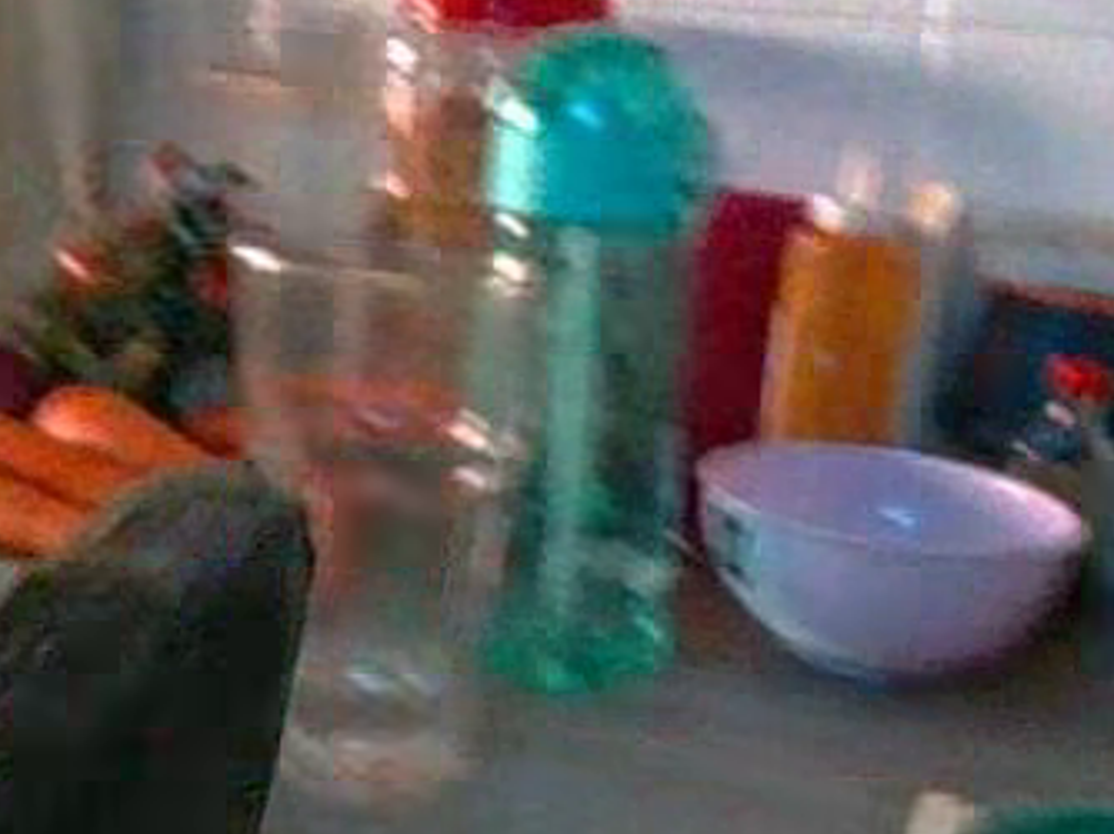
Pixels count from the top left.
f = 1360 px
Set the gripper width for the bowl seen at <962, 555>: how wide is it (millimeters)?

~131 mm

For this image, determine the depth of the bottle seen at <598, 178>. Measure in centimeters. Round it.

~42 cm

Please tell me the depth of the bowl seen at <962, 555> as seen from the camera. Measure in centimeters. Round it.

~46 cm

